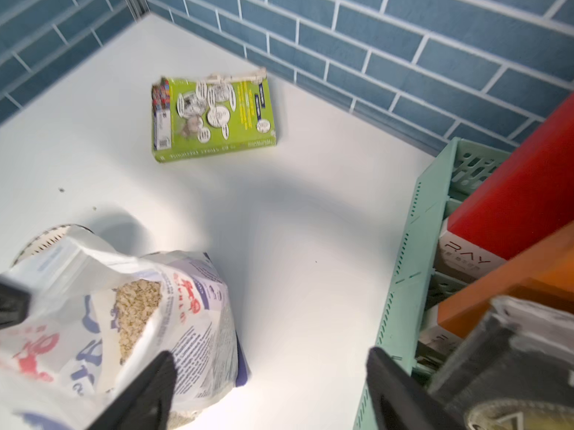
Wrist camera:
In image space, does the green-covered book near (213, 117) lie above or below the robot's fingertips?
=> Above.
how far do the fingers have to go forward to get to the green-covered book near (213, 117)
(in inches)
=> 13.9 in.
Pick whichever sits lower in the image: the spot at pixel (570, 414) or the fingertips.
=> The spot at pixel (570, 414).
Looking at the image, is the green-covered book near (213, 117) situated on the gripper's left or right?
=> Left.
